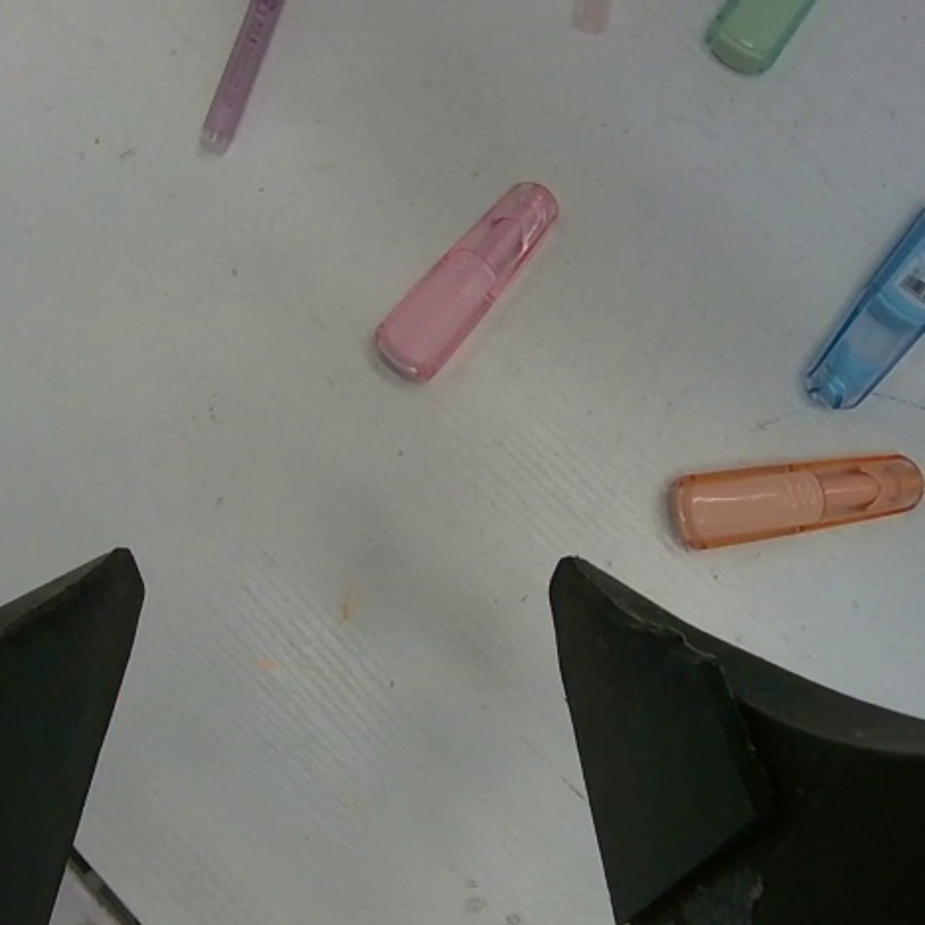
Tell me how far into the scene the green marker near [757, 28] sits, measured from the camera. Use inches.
I'd estimate 10.9 inches.
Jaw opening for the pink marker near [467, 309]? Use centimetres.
Roughly 2.5 centimetres.
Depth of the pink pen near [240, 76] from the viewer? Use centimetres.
It's 29.8 centimetres away.
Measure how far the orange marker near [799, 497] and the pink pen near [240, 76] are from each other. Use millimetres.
Just about 260 millimetres.
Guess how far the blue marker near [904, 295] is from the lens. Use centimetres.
Somewhere near 26.6 centimetres.
